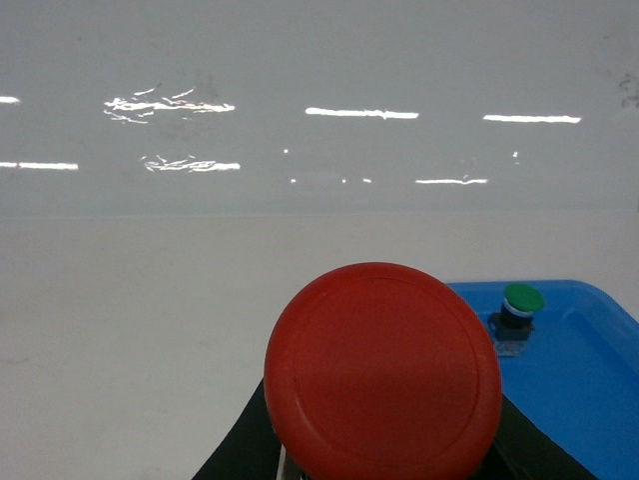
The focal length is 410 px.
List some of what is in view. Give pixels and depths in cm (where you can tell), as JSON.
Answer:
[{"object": "red button", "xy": [381, 371], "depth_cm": 6.3}, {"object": "tray", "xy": [589, 380]}]

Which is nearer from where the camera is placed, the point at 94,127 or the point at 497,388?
the point at 497,388

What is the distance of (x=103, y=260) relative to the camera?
0.493 metres

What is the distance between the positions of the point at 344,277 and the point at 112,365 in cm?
38.1

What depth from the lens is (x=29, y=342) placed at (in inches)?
15.23

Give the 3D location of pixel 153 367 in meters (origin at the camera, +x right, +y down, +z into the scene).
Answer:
(-0.166, 0.108, 0.377)

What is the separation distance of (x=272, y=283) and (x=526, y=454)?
438mm

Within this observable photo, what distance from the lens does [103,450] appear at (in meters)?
0.313

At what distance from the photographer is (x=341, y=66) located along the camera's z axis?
58.2 cm

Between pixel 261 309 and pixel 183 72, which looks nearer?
pixel 261 309

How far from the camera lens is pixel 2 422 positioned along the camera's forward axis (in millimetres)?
323

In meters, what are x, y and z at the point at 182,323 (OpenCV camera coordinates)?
(-0.156, 0.075, 0.424)

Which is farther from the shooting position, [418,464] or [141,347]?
[141,347]

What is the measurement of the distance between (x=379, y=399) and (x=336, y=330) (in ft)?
0.041

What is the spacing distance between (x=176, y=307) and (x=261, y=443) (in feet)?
1.342

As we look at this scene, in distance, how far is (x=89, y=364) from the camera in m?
0.374

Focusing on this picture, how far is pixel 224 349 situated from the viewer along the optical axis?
40.2 centimetres

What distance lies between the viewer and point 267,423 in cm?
6.9
